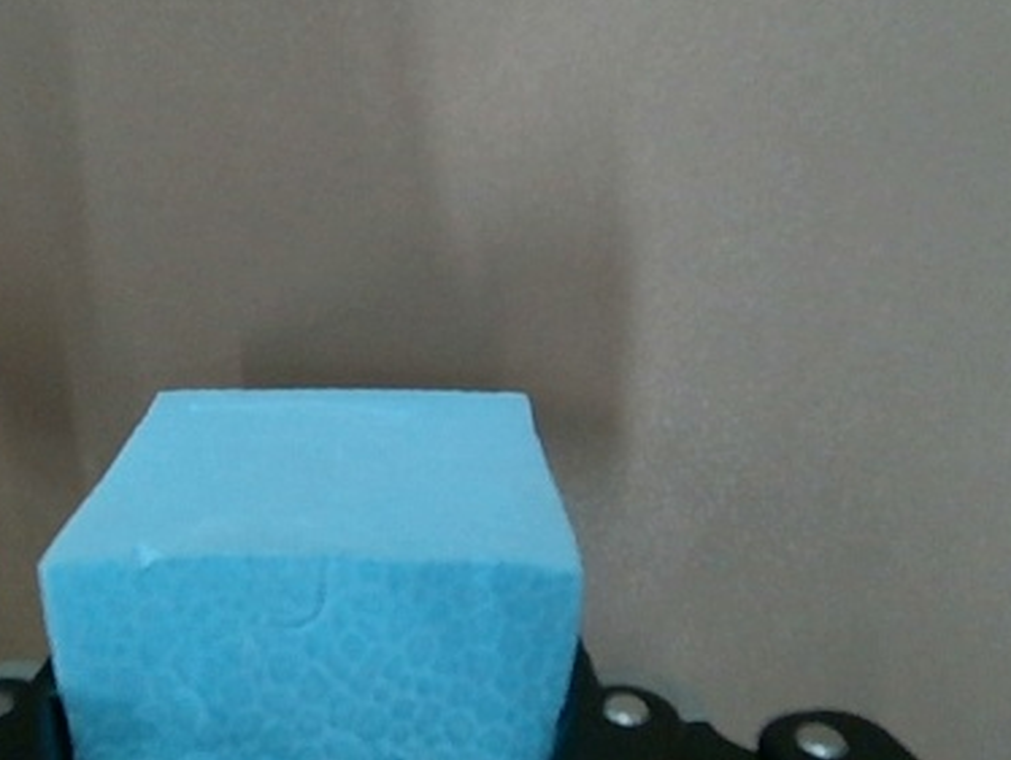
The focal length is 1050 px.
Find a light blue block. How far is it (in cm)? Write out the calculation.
Pixel: (312, 593)
Edge pixels: (52, 642), (574, 642)
Size in the image = 574 - 52 = 522 px
Actual size: about 5.6 cm
Depth = focal length * actual size / size in the image = 1050 * 5.6 / 522 = 11.3 cm
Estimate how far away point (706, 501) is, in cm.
17.8
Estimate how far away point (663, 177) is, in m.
0.17
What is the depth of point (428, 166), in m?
0.17
